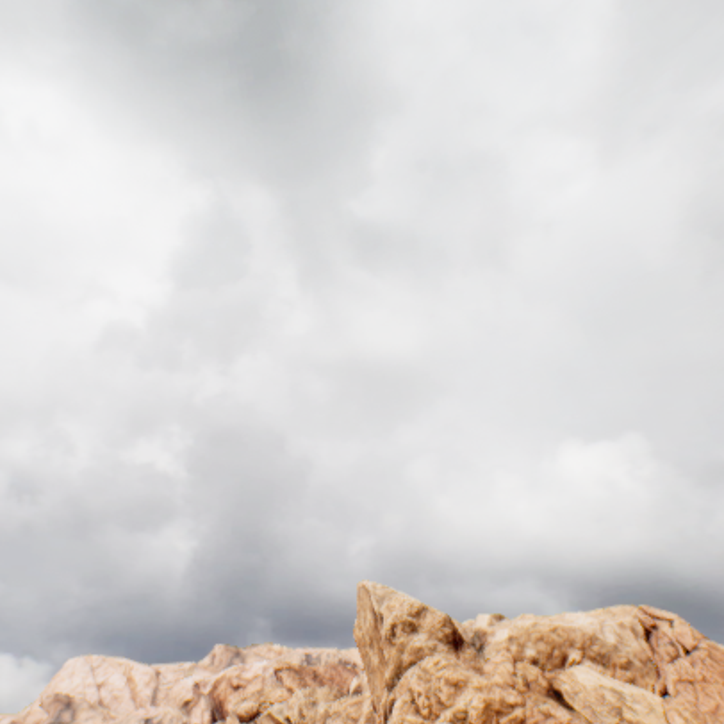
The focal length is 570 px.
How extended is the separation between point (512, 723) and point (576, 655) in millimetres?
17239

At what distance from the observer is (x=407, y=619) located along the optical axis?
7450 centimetres

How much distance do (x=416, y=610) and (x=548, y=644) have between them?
51.9ft

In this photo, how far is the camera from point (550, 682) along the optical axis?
72.0 metres

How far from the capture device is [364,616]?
3208 inches

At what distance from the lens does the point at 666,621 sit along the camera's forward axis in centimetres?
8195

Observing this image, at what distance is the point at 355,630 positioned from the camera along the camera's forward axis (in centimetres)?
8306

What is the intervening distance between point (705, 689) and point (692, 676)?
1.64 metres

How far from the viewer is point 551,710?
64452 millimetres

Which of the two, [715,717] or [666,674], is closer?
[715,717]

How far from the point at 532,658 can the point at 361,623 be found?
21.6 meters

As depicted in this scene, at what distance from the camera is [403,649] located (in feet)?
237

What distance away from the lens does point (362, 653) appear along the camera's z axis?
81542 mm

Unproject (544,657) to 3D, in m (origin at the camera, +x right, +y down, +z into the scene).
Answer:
(20.67, 35.06, 75.14)

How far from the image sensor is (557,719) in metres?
63.8

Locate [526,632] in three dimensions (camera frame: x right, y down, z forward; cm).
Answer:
(1909, 3300, 7655)

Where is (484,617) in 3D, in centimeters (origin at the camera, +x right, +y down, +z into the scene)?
(1526, 3431, 8303)

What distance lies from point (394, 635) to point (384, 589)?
765 centimetres

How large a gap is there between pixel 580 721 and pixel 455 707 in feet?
39.8
